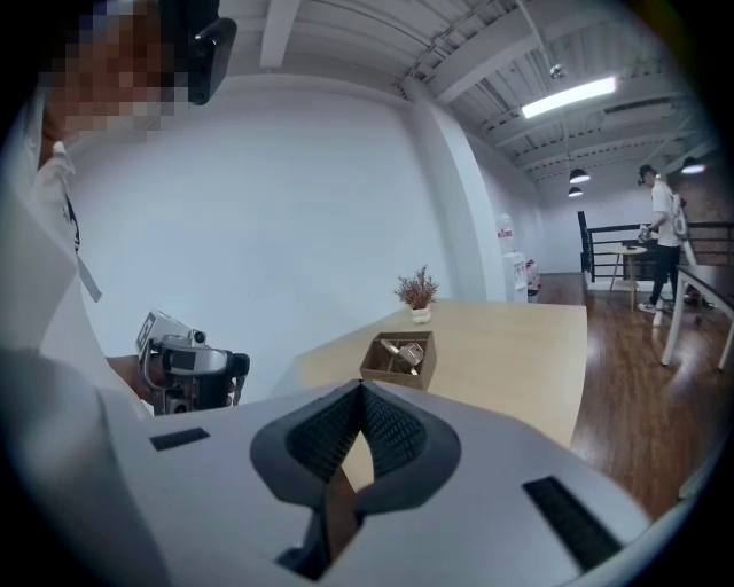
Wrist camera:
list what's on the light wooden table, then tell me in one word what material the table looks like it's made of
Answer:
wood
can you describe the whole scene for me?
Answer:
it's a fisheye view of an indoor space with white walls, a wood floor and an exposed white ceiling, with a dark gripper in front. a light wooden table holds a divided box and a small potted plant, and someone in white is close by on the left holding a handheld device. in the background on the right, another person stands near a small round table and a dark railing.
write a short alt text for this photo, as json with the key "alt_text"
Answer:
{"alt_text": "fisheye view over a dark gripper toward a wooden table in a bright room with white walls"}
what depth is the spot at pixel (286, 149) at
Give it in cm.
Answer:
77.2
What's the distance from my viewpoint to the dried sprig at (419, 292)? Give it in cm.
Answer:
78.4
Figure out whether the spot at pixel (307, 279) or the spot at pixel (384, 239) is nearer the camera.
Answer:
spot at pixel (307, 279)
